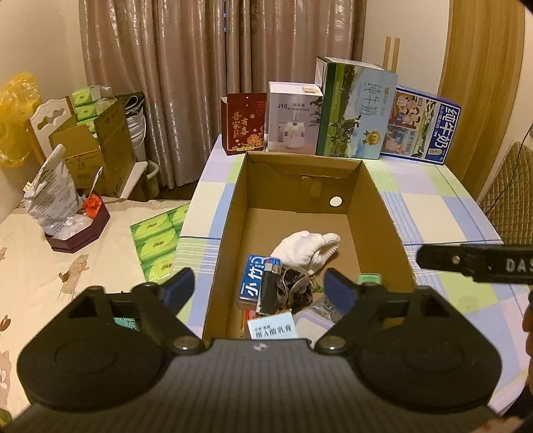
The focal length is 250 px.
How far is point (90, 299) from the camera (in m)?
0.08
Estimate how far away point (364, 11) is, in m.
1.02
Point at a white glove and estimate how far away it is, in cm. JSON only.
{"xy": [306, 250], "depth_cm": 36.2}
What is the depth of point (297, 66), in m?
1.29
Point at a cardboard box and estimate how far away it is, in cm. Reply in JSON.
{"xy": [87, 154], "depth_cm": 84.7}
